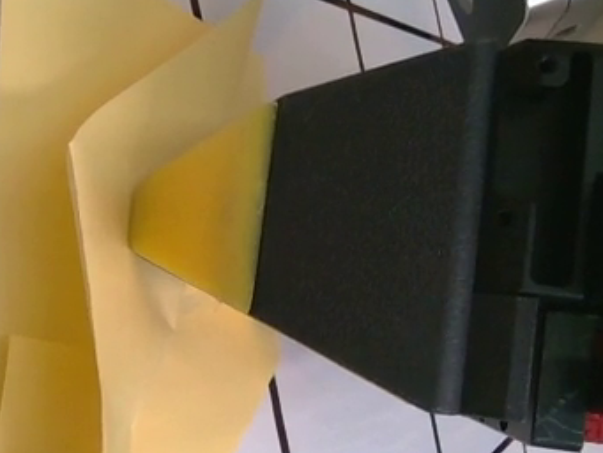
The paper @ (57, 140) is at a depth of 15 cm.
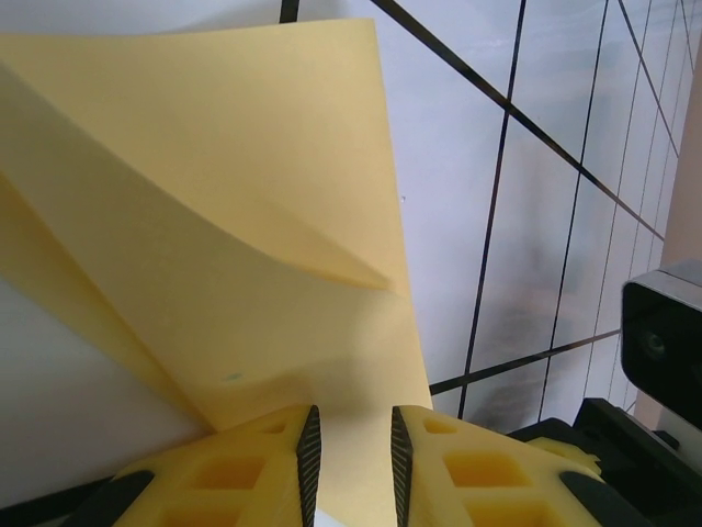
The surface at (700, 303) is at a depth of 13 cm.
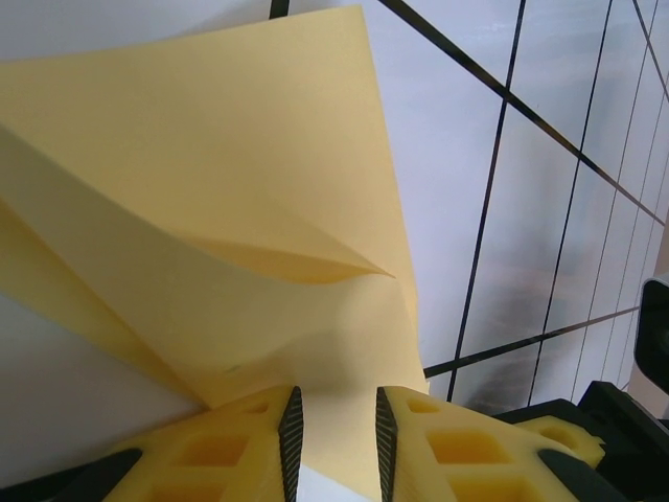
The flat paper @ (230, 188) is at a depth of 8 cm.
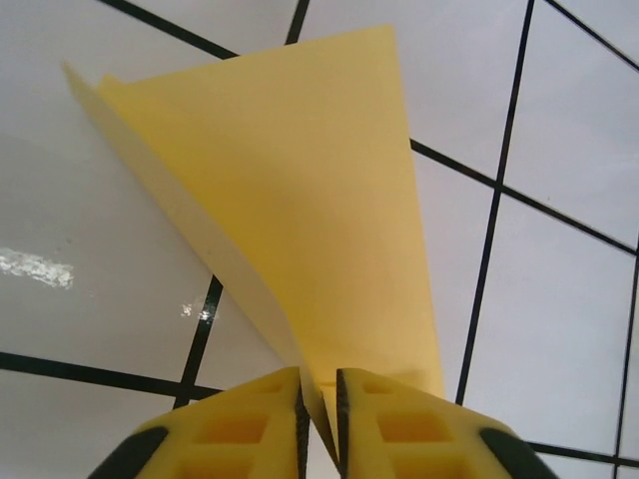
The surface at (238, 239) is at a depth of 12 cm.
